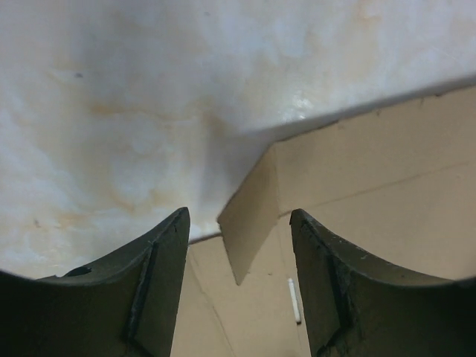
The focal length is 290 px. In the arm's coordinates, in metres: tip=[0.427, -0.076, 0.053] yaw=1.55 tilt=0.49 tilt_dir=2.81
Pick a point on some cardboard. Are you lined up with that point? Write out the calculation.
Cardboard: at (385, 176)
Spot straight below the gripper: (242, 214)
Gap right in the image: about 0.103 m
Gap up in the image: about -0.001 m
Image right, in the arm's axes = (cos(yaw), sin(yaw)) = (cos(1.55), sin(1.55)) = (0.021, 1.000)
Image up, in the arm's axes = (-sin(yaw), cos(yaw)) = (-1.000, 0.021)
Move = gap right * image right + gap up * image up = 0.103 * (0.021, 1.000) + (-0.001) * (-1.000, 0.021) = (0.003, 0.103) m
Target = tip + move = (0.427, -0.076) + (0.003, 0.103) = (0.430, 0.027) m
Distance to move = sqrt(0.003^2 + 0.103^2) = 0.103 m
Lined up (within 0.02 m)? 0.103 >= 0.02, so no
